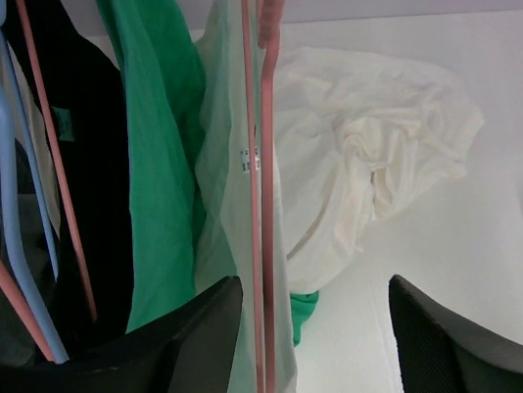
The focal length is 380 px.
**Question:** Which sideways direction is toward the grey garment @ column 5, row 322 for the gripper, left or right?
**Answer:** left

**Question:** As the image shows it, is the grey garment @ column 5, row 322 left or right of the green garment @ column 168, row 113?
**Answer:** left

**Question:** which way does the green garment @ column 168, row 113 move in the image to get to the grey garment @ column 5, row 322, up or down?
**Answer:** down

